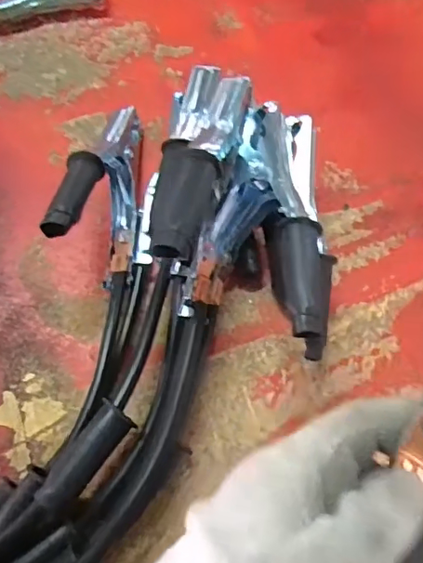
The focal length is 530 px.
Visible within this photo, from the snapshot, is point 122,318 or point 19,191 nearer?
point 122,318

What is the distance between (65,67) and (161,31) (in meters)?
0.09

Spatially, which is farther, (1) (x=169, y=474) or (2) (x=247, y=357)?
(2) (x=247, y=357)

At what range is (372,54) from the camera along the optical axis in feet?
1.41

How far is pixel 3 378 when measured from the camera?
321 mm

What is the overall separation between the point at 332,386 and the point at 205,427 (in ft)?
0.27

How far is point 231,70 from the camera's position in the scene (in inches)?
16.59

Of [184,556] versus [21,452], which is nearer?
[184,556]

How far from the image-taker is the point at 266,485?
0.651 feet

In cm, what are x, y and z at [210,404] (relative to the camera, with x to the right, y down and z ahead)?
(-0.1, 7.5, 32.3)

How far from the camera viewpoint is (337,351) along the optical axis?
0.34m

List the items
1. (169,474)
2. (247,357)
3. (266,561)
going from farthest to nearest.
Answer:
(247,357) > (169,474) > (266,561)

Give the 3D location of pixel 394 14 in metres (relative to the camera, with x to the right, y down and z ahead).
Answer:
(0.150, -0.220, 0.444)

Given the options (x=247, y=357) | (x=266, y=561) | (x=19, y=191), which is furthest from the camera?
(x=19, y=191)

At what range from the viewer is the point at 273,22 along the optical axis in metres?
0.44

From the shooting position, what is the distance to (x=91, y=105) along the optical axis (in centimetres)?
40.7

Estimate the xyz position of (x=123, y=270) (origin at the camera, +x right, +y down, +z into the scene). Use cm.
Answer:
(-5.7, -0.7, 33.7)

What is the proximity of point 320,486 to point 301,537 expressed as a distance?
0.02 metres

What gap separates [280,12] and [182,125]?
0.613 feet

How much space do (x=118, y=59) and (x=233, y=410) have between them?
290mm

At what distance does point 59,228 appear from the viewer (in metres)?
0.28

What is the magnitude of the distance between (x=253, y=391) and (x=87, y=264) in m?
0.14

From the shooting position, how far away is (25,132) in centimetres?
39.3
